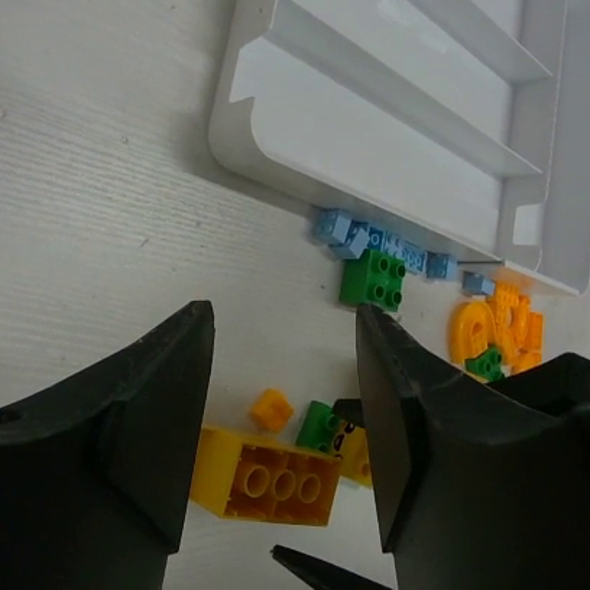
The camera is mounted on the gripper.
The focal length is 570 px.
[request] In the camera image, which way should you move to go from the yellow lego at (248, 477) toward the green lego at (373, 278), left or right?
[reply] right
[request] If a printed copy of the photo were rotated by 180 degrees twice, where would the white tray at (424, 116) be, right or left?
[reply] right
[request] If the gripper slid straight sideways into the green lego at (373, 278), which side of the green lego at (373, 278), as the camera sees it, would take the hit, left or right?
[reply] left
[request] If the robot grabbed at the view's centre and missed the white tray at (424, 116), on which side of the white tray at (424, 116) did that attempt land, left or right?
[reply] left
